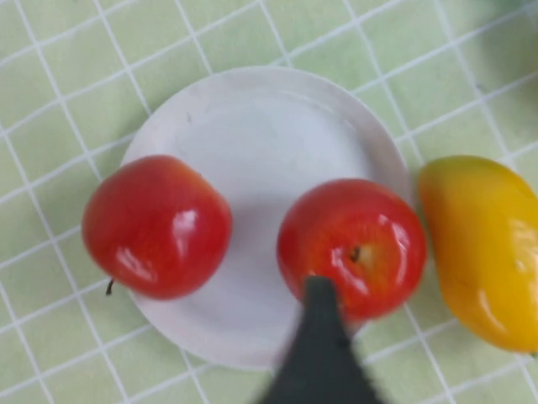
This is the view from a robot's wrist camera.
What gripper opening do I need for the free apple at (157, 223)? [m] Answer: Around 0.075 m across.
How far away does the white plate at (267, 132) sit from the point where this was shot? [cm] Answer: The depth is 32.3 cm.
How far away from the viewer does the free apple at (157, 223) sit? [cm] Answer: About 25.4 cm from the camera.
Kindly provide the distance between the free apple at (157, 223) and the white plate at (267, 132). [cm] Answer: ~10.5 cm
